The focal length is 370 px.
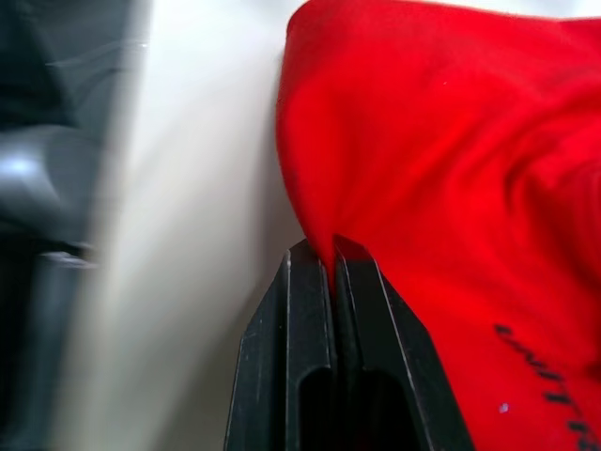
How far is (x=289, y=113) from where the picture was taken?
0.336ft

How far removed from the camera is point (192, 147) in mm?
131

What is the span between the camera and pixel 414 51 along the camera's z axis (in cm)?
12.5

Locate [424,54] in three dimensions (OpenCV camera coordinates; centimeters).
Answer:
(4.3, -5.8, 12.6)

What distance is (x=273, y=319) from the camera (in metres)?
0.07

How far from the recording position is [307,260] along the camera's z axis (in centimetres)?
7.6

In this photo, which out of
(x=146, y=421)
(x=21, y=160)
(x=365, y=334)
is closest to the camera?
(x=365, y=334)

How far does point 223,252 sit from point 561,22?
16.7 centimetres

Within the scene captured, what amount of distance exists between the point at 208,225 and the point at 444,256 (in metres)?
0.08

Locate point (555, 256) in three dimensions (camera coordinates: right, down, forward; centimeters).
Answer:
(8.6, 1.2, 12.3)

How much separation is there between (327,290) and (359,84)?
0.07 meters

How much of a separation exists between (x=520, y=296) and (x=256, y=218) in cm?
8.7

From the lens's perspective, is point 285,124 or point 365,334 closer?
point 365,334

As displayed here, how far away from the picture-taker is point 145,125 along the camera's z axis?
0.13 metres

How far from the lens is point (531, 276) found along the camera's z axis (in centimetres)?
11.8

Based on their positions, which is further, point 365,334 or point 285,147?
point 285,147

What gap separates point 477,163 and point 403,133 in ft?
0.10

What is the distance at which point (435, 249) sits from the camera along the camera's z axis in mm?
111

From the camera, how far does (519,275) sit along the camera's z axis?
11.7 centimetres

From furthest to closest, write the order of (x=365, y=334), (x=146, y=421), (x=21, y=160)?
(x=21, y=160) > (x=146, y=421) > (x=365, y=334)

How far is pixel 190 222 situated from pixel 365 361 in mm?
83

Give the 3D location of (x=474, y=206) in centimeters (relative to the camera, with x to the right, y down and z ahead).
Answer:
(5.7, -0.5, 12.0)

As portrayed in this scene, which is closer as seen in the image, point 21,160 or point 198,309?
point 198,309
